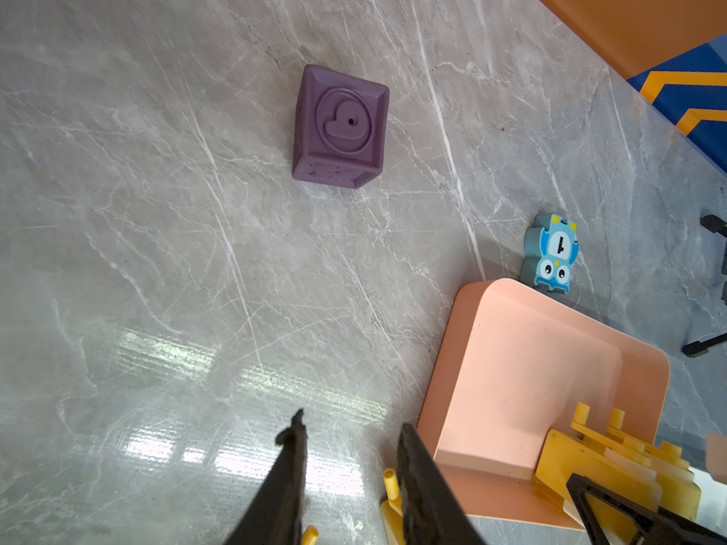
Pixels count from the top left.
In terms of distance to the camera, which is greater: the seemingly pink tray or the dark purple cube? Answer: the seemingly pink tray
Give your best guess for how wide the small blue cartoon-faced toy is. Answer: ~5.7 centimetres
